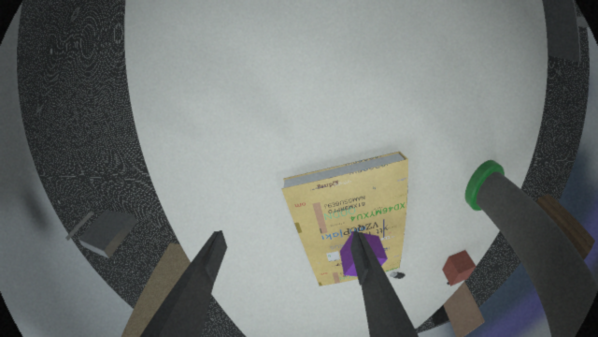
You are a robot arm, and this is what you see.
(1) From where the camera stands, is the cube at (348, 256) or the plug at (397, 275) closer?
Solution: cube
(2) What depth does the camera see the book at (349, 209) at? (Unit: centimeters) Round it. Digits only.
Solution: 23
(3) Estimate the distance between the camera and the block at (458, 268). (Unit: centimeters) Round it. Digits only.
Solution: 29
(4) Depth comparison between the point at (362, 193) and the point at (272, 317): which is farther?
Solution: point at (272, 317)
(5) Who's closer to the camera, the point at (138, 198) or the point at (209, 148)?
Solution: point at (209, 148)
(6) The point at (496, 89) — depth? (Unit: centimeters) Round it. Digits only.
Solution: 17
